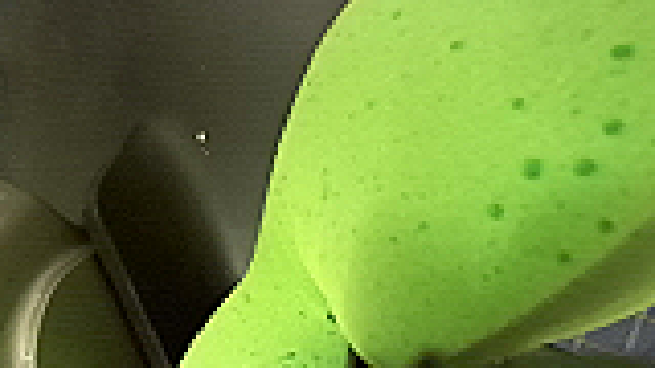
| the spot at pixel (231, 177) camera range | 19.5 centimetres |
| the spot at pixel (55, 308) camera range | 14.7 centimetres |
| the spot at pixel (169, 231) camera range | 18.2 centimetres |
